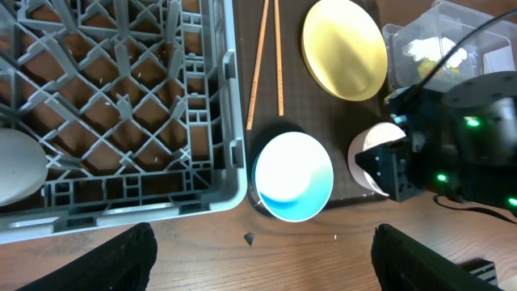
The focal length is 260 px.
Quick check: the light blue bowl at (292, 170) or the grey dish rack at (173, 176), which is closer to the claw?
Answer:
the grey dish rack
